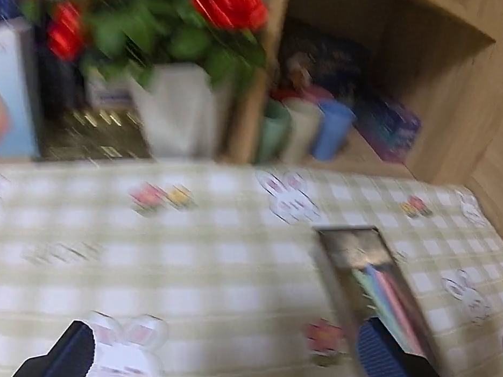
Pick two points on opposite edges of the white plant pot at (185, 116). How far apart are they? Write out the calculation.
Physical size ≈ 13.3 cm
Edges: (137, 111), (228, 111)
Size in pixels = 228 − 137 = 91 px
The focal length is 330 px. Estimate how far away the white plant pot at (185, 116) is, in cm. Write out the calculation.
Depth = focal length × physical size / size in pixels = 330 × 13.3 / 91 = 48.2 cm
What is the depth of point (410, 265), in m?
0.417
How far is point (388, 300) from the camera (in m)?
0.349
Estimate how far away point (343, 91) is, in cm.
72.4
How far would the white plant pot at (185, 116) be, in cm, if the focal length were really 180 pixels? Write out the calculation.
Depth = focal length × physical size / size in pixels = 180 × 13.3 / 91 = 26.3 cm
